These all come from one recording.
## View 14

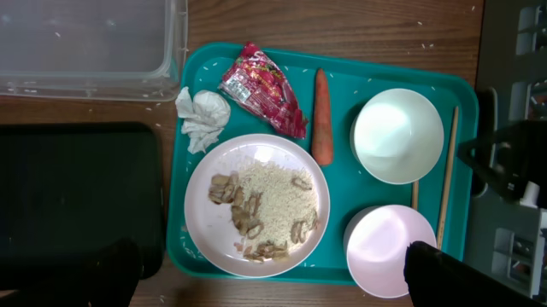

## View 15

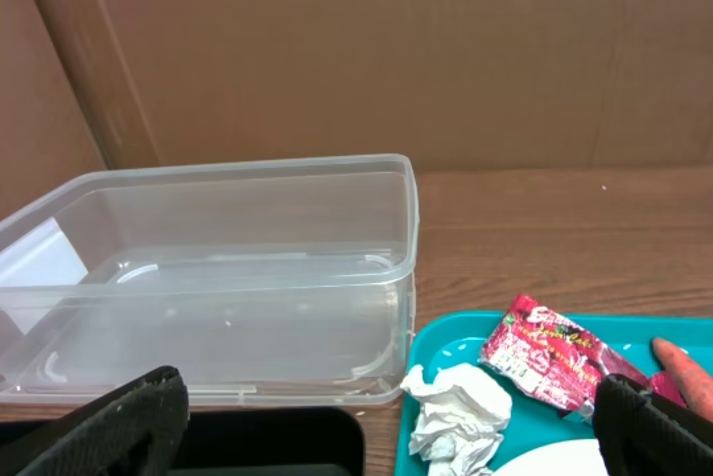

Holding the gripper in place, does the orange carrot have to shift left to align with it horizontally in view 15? yes
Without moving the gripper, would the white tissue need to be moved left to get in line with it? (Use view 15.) yes
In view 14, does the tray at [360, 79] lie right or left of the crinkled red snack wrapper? right
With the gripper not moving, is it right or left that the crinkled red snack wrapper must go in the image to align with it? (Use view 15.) left
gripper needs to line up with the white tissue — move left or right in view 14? left
